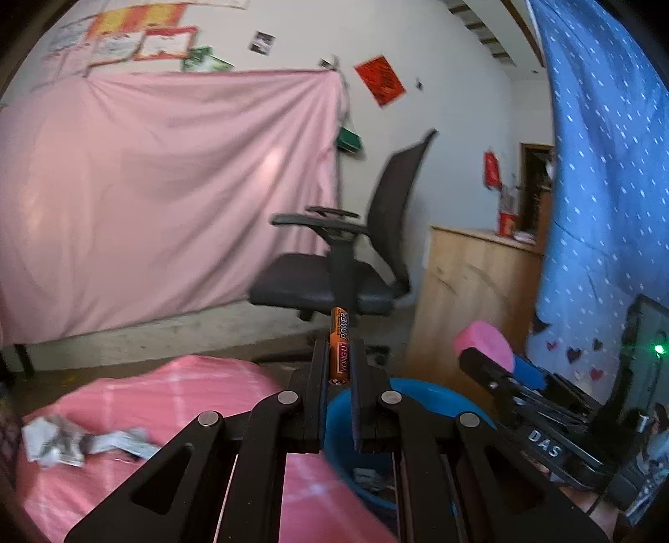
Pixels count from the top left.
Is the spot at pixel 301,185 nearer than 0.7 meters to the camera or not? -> no
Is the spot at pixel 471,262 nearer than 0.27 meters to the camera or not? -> no
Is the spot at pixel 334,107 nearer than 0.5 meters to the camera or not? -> no
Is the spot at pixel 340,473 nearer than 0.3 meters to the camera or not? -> yes
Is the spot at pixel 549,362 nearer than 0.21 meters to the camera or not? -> no
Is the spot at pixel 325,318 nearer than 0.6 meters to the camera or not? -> no
